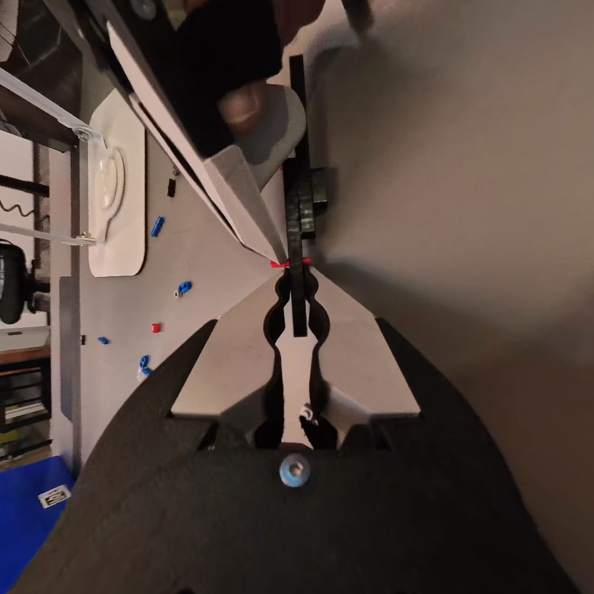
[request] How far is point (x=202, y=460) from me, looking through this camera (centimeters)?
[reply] 5.1
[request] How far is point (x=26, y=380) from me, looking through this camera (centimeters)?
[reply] 201.0
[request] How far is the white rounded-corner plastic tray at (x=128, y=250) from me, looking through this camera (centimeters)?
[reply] 28.8
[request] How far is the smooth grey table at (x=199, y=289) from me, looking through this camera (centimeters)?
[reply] 21.9
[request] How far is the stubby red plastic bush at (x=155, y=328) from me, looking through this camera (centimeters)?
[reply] 25.2
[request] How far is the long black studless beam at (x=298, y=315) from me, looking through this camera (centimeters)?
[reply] 14.0
